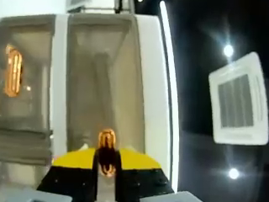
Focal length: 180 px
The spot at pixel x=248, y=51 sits 1.85 m from the camera.
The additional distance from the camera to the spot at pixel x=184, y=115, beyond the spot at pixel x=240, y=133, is 1.65 m.
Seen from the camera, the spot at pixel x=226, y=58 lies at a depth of 2.24 m.
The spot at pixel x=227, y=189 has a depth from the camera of 2.31 m.
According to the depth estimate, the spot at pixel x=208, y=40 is 2.57 m from the camera.
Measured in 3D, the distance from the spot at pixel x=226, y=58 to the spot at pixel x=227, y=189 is 2.01 m.
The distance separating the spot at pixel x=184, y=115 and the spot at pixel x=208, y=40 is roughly 1.53 m.
